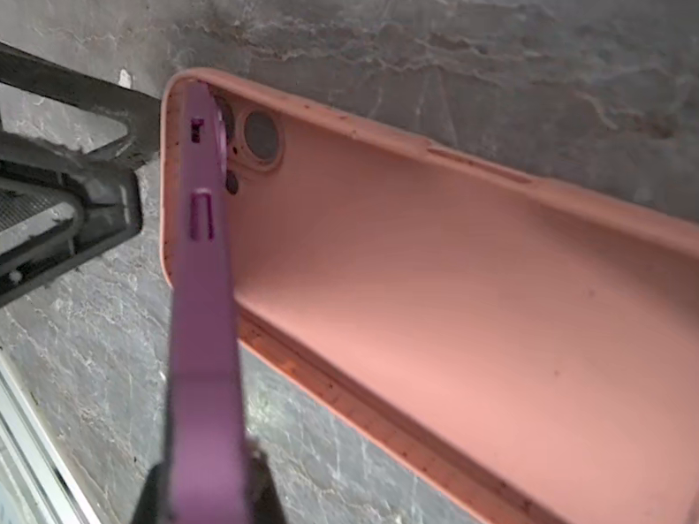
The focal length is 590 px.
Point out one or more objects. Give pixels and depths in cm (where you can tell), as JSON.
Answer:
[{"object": "phone", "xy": [201, 293]}, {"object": "case", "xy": [485, 337], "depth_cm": 14.6}]

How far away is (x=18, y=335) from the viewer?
316 mm

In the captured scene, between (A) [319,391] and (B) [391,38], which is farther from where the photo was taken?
(A) [319,391]

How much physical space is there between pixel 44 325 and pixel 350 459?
189 millimetres

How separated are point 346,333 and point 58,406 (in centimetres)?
21.1

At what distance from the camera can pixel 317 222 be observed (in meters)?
0.16

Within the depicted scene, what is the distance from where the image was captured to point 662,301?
4.92 inches

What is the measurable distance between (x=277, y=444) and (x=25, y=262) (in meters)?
0.11

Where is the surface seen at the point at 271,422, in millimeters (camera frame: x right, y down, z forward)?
(-27, 48, 203)

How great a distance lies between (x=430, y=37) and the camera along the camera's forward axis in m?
0.14

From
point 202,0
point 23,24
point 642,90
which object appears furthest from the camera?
point 23,24

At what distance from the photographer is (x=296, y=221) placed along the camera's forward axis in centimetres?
16.5

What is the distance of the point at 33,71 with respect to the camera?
16.7cm

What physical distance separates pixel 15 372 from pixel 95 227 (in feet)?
0.83

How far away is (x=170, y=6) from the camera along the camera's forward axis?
177mm

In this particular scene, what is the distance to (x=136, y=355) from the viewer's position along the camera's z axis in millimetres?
245

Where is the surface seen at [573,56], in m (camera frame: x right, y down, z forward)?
(0.041, -0.037, 0.122)

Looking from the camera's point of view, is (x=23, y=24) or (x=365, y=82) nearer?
(x=365, y=82)
